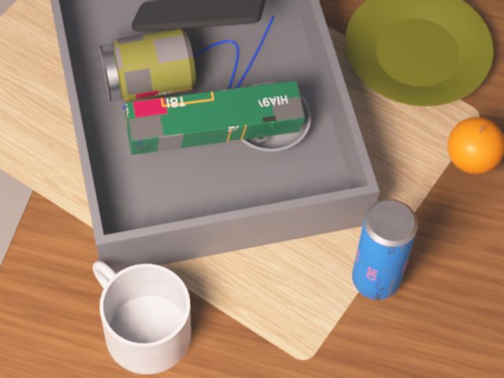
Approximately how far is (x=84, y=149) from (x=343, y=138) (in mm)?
288

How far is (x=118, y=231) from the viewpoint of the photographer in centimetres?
135.5

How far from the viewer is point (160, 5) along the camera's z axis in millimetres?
1457

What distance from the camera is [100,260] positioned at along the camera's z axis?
1.297 meters

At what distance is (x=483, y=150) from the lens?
1.360 m

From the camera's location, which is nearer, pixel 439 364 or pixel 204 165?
pixel 439 364

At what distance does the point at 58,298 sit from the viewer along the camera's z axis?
131.8 cm

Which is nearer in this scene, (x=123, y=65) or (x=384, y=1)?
(x=123, y=65)

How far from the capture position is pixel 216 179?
4.561ft

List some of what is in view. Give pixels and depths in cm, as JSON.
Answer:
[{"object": "plate", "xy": [419, 50], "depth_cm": 148.3}, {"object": "jar", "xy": [148, 65], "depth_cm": 137.9}]

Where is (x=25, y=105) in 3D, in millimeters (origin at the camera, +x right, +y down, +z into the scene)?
(-261, -96, 1434)

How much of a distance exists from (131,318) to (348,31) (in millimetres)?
437

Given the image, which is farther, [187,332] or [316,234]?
[316,234]

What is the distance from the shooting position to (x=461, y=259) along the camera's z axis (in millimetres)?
1353

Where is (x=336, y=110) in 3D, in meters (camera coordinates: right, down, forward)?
(0.095, -0.088, 1.397)

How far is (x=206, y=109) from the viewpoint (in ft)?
4.425

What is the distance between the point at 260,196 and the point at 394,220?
0.207m

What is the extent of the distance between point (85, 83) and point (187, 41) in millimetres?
140
